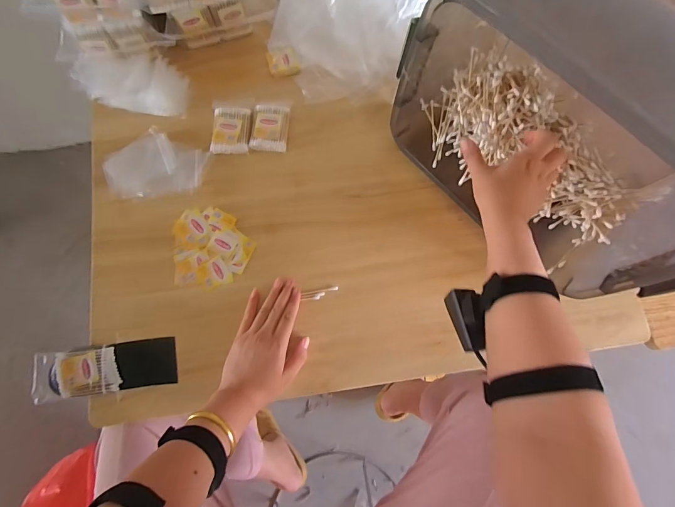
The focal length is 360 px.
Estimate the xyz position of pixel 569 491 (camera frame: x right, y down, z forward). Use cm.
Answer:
(15.2, 15.6, 23.6)

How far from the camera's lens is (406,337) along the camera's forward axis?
1.689ft

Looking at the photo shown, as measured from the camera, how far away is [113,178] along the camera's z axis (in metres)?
0.544

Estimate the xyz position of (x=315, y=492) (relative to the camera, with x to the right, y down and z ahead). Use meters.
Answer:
(-0.056, 0.596, 0.898)

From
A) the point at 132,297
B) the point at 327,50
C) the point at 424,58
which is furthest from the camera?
the point at 327,50

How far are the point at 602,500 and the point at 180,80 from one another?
69.6cm

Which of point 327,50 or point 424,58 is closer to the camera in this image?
point 424,58

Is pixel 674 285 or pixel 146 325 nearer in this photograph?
pixel 674 285

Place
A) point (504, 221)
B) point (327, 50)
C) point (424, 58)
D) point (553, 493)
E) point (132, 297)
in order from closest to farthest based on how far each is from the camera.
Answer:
point (553, 493) < point (504, 221) < point (424, 58) < point (132, 297) < point (327, 50)

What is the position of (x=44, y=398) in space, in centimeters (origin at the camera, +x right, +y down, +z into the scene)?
(-39.7, 19.7, 48.7)

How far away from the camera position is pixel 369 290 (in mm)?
537

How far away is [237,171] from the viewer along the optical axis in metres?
0.566

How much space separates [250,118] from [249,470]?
0.638 meters

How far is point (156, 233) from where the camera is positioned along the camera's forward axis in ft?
1.736

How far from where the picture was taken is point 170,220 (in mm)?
540

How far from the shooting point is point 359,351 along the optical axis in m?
0.515

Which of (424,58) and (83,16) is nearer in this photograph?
(424,58)

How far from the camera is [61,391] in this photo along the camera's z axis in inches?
18.71

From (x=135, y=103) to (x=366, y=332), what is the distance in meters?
0.488

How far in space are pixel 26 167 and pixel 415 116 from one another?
1.120 metres

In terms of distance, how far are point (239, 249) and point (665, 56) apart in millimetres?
522

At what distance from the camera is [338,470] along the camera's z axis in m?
0.912

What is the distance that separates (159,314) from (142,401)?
12.1 cm
